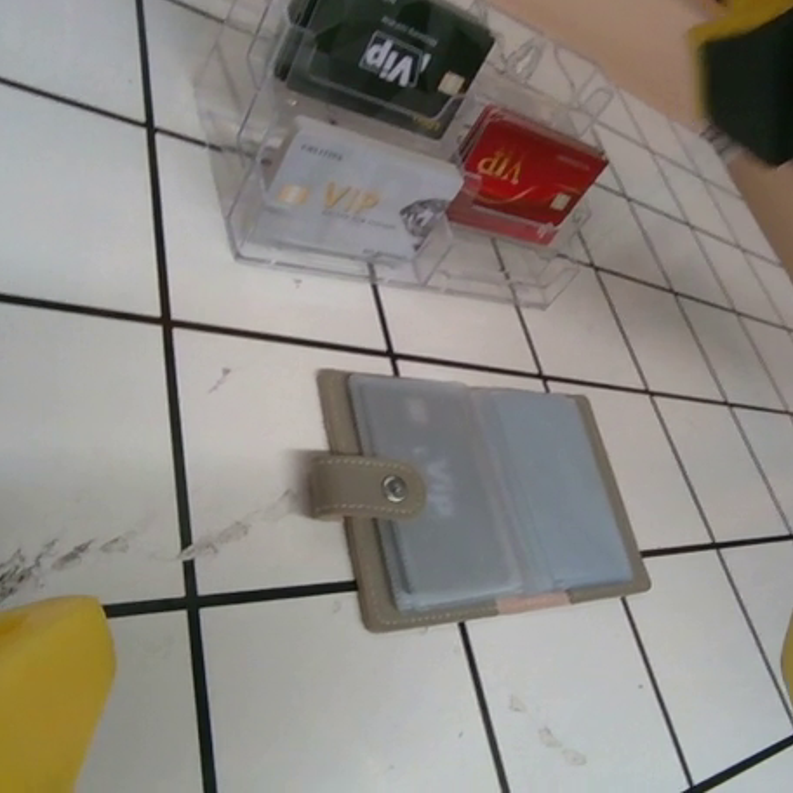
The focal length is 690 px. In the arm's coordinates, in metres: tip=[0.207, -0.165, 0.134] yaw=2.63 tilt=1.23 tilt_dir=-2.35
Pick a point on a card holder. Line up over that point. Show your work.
Card holder: pixel (552, 545)
Going straight down, the gripper lands at: (146, 767)
Offset right in the image: about 0.143 m
Offset up in the image: about 0.099 m
Image right, in the arm's axes = (cos(yaw), sin(yaw)) = (cos(2.63), sin(2.63)) = (-0.872, 0.490)
Image up, in the arm's axes = (-sin(yaw), cos(yaw)) = (-0.490, -0.872)
Move = offset right * image right + offset up * image up = 0.143 * (-0.872, 0.490) + 0.099 * (-0.490, -0.872) = (-0.173, -0.016) m
New position = tip + move = (0.207, -0.165) + (-0.173, -0.016) = (0.034, -0.181) m
Distance to move = sqrt((-0.173)^2 + (-0.016)^2) = 0.174 m
Already lined up (within 0.02 m)? 0.174 >= 0.02, so no
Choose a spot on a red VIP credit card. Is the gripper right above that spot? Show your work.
Red VIP credit card: pixel (533, 171)
Going straight down, the gripper lands at: (146, 767)
Offset right in the image: about 0.101 m
Offset up in the image: about 0.270 m
Image right, in the arm's axes = (cos(yaw), sin(yaw)) = (cos(2.63), sin(2.63)) = (-0.872, 0.490)
Image up, in the arm's axes = (-sin(yaw), cos(yaw)) = (-0.490, -0.872)
Move = offset right * image right + offset up * image up = 0.101 * (-0.872, 0.490) + 0.270 * (-0.490, -0.872) = (-0.220, -0.186) m
New position = tip + move = (0.207, -0.165) + (-0.220, -0.186) = (-0.013, -0.351) m
Distance to move = sqrt((-0.220)^2 + (-0.186)^2) = 0.288 m
Lined up (within 0.02 m)? 0.288 >= 0.02, so no
